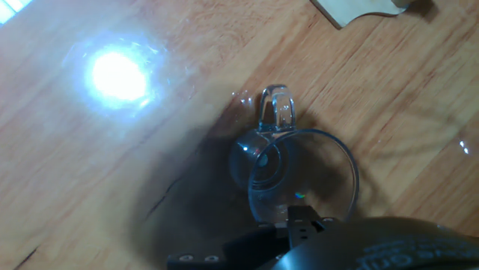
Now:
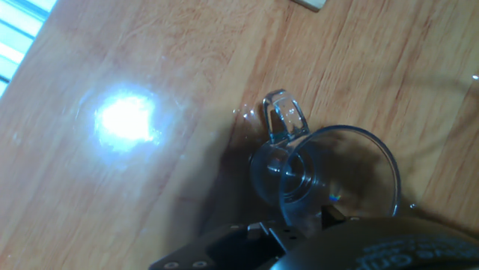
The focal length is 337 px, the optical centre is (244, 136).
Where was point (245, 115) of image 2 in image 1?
[242, 100]
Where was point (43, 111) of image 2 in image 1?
[61, 30]
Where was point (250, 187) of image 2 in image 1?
[226, 164]
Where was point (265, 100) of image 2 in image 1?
[265, 91]
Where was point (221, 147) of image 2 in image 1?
[212, 120]
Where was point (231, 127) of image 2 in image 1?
[226, 106]
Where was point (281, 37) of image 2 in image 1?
[298, 40]
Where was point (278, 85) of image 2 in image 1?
[281, 81]
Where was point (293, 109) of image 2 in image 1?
[287, 106]
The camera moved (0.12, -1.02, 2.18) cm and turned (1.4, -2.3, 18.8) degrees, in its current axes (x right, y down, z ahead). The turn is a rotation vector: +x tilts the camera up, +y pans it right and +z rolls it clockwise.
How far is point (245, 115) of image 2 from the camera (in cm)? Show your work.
In image 1: (242, 100)
Lens distortion: small
Corrected for the turn = (242, 100) rotated by (-1.4, 2.3, -18.8) degrees = (245, 109)
Disparity in y = 109 − 115 = -6 px, too small to triangulate
Depth by eye ≈ 35.3 cm
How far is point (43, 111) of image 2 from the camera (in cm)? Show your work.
In image 1: (61, 30)
Lens distortion: small
Corrected for the turn = (61, 30) rotated by (-1.4, 2.3, -18.8) degrees = (57, 102)
Disparity in x = 57 − 43 = 14 px
Pixels from centre = 57 − 244 = -187 px
Depth = (focal length × move right − pixels from centre × move ahead) / disparity = (337 × 0.12 − (-187) × 2.18) / 14 = (40.44 − (-407.66)) / 14 = 448.1 / 14 = 32.0 cm
